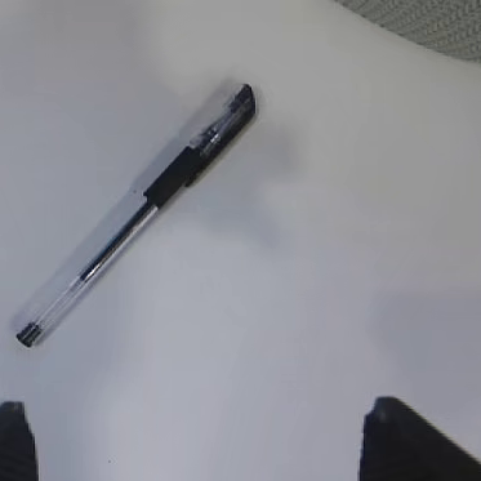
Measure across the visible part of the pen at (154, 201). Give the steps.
True size ≈ 14.8 cm
Edge pixels: (23, 344), (253, 95)
Size in the image = √((253 - 23)² + (344 - 95)²) = 339 px
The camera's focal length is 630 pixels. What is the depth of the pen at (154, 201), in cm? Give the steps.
Distance from the camera = focal length · true size / size in the image = 630 · 14.8 / 339 = 27.5 cm
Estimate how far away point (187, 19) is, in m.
0.285
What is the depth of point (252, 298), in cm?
29.1
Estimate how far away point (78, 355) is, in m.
0.281
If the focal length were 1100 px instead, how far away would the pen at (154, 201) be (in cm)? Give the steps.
Distance from the camera = focal length · true size / size in the image = 1100 · 14.8 / 339 = 48.0 cm
